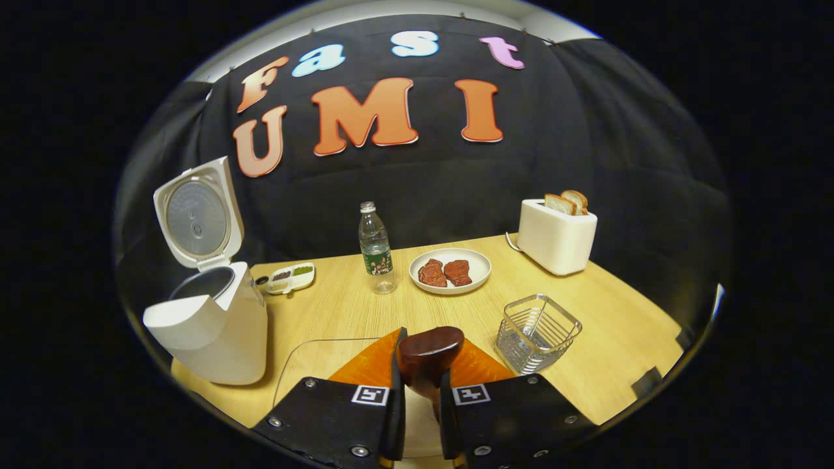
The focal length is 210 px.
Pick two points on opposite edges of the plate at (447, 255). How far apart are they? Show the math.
Actual span ≈ 20.1 cm
Opposite edges: (409, 271), (490, 271)
Span in pixels = 490 - 409 = 81 px
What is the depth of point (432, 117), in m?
0.60
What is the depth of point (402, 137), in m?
0.63
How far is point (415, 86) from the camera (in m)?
0.55
